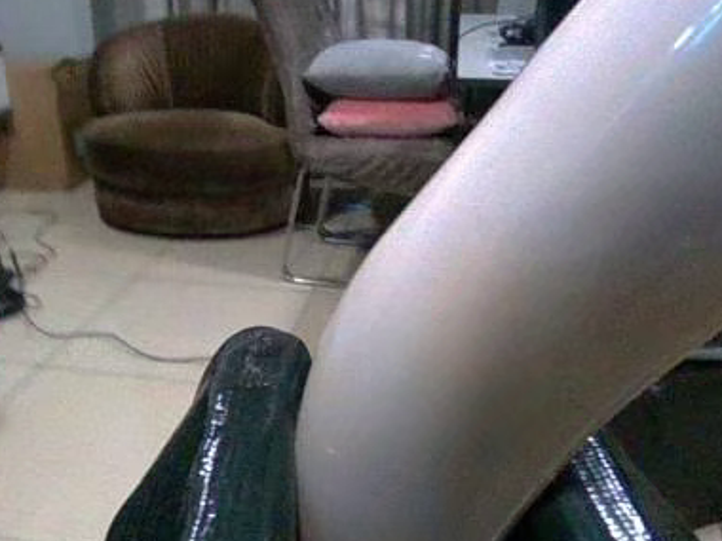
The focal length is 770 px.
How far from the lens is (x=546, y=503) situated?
67 millimetres

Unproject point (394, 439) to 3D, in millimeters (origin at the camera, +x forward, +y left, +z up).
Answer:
(62, -3, -13)

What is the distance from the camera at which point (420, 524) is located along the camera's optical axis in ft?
0.207

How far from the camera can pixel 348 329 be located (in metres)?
0.067

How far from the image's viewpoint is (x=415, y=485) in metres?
0.062

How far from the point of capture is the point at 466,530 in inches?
2.52

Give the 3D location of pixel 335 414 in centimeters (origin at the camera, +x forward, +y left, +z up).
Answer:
(6.6, 0.2, -1.2)

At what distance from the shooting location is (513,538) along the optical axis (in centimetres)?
6.8

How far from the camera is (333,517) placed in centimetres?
6.6

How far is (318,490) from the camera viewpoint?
67 mm

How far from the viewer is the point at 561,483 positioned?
0.068 metres
